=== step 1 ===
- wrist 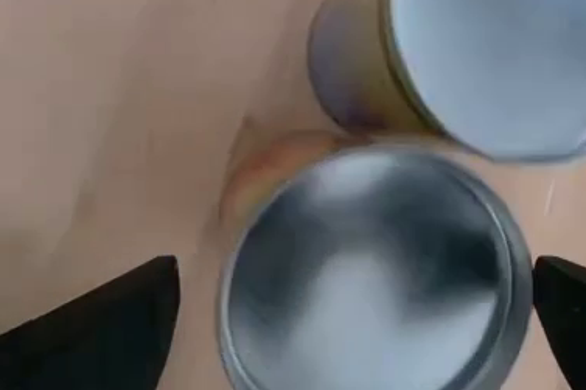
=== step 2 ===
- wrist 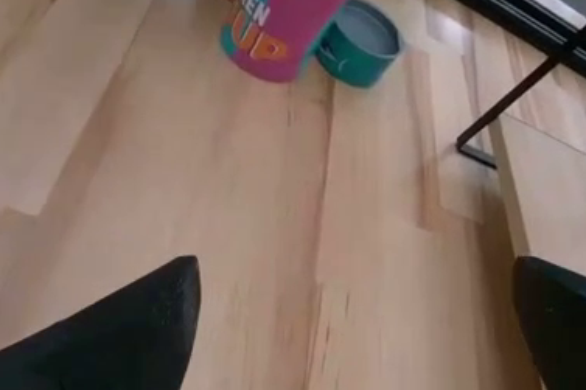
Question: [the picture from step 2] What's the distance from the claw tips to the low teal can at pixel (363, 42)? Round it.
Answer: 30 cm

